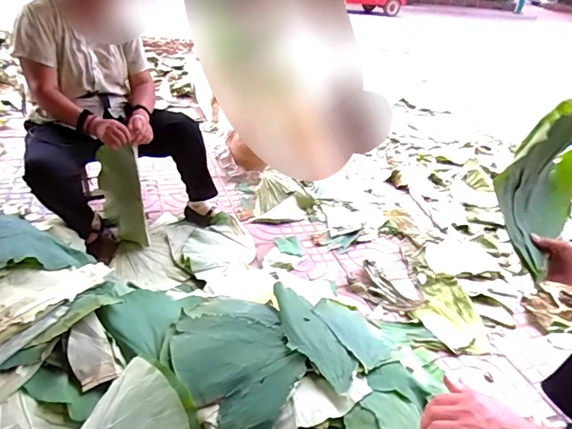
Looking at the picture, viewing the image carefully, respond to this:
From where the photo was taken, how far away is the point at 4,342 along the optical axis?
864 millimetres

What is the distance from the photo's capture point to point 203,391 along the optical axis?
2.917 ft

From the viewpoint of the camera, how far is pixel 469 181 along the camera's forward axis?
2416 millimetres

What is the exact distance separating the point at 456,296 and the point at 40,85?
5.098 ft

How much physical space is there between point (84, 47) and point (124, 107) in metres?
0.243

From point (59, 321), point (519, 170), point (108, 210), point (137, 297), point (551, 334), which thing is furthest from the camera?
point (108, 210)

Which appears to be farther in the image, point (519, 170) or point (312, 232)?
point (312, 232)

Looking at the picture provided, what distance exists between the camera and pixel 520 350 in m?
1.388

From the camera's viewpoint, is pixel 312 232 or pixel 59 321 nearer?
pixel 59 321

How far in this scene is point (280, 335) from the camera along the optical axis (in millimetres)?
993

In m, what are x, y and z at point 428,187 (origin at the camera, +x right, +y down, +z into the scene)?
(0.733, -0.140, 2.313)

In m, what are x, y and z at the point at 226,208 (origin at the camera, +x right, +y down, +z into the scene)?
(-0.263, -0.028, 1.989)

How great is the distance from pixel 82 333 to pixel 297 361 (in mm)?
447

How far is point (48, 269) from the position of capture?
1.055 m

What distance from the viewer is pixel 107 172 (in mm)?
1611

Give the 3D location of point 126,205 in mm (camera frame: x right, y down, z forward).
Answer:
(-547, -29, 1526)

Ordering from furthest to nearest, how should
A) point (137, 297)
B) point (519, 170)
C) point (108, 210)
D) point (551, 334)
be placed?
point (108, 210) > point (551, 334) > point (137, 297) > point (519, 170)

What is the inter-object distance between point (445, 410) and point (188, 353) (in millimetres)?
544

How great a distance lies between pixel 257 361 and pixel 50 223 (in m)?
0.895

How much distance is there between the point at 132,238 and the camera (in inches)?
63.51

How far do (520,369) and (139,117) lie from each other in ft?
4.766

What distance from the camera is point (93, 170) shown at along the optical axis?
6.984 ft

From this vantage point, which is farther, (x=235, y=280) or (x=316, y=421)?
(x=235, y=280)
